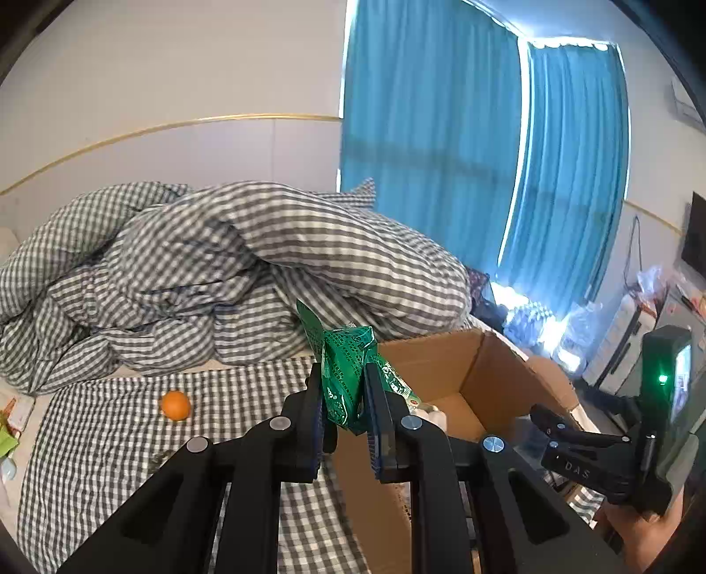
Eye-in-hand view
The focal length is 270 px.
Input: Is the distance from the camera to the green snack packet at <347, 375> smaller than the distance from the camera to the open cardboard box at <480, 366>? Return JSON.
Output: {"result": true}
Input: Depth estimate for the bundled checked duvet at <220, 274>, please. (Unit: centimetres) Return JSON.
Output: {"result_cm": 44.4}
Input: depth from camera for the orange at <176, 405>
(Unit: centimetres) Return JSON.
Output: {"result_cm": 37.6}
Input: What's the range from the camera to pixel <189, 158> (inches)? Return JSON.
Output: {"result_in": 38.3}
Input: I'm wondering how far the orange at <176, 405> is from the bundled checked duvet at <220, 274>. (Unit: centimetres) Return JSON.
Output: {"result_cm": 24.4}
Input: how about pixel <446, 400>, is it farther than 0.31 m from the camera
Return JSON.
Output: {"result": true}
